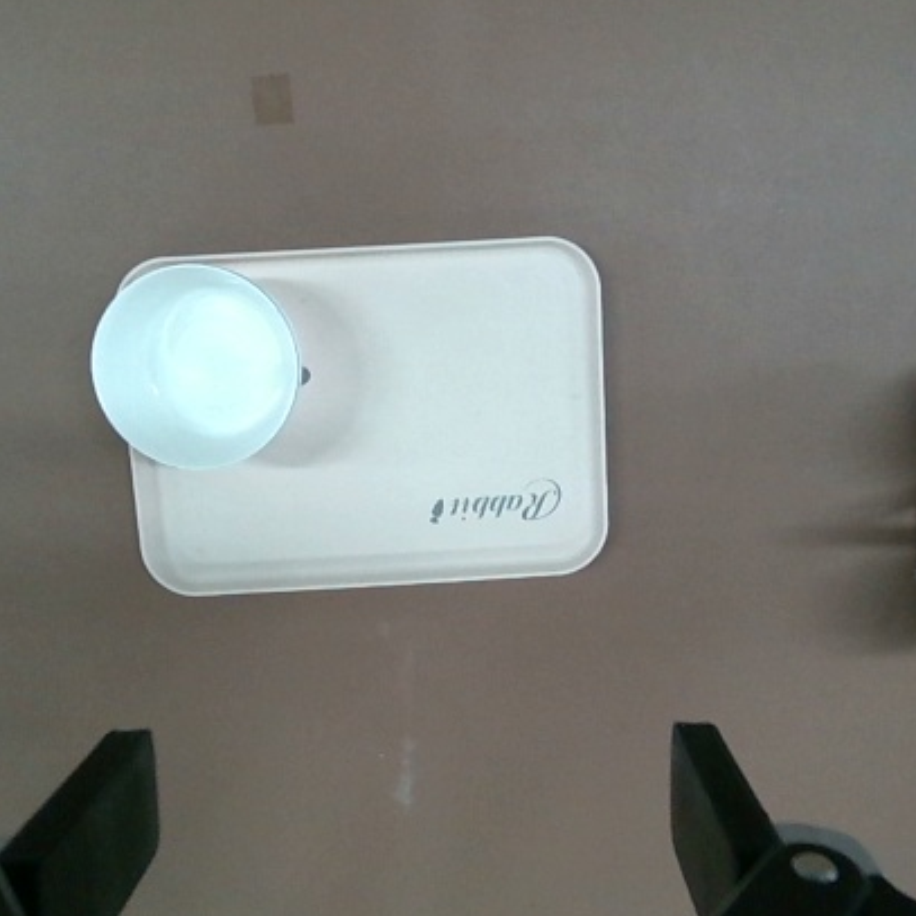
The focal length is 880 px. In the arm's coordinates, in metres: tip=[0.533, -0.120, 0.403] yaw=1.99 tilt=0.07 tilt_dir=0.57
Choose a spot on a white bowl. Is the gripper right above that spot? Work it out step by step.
White bowl: at (192, 347)
Going straight down, the gripper lands at: (449, 407)
Gap right in the picture ~ -0.160 m
Gap up in the picture ~ 0.045 m
Picture right, in the arm's axes = (cos(yaw), sin(yaw)) = (cos(1.99), sin(1.99)) = (-0.407, 0.913)
Picture up, in the arm's axes = (-sin(yaw), cos(yaw)) = (-0.913, -0.407)
Move = gap right * picture right + gap up * picture up = -0.160 * (-0.407, 0.913) + 0.045 * (-0.913, -0.407) = (0.024, -0.164) m
Goal = tip + move = (0.533, -0.120) + (0.024, -0.164) = (0.557, -0.284) m
Distance to move = sqrt(0.024**2 + (-0.164)**2) = 0.166 m
Lined up (within 0.02 m)? 0.166 >= 0.02, so no
